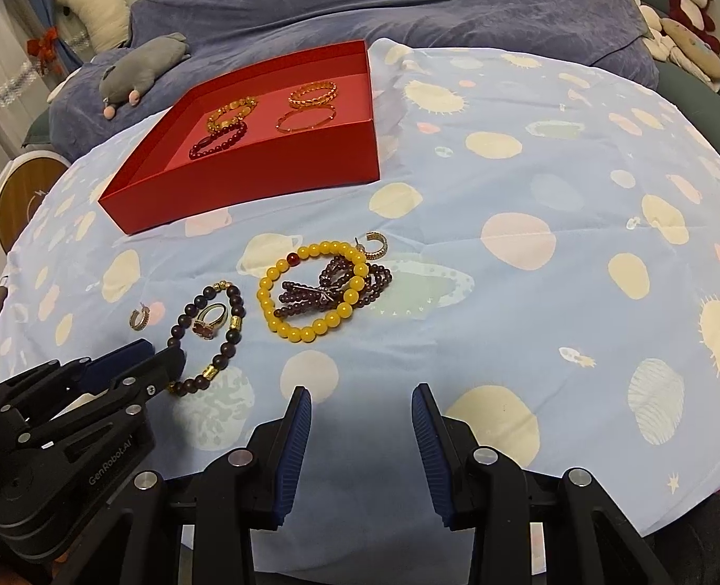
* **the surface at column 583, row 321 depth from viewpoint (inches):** 6
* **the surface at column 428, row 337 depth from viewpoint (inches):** 6
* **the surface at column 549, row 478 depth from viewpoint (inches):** 3
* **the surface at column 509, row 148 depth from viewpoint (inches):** 9
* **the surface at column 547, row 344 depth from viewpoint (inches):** 5
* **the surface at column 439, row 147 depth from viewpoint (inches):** 9
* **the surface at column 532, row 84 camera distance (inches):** 12
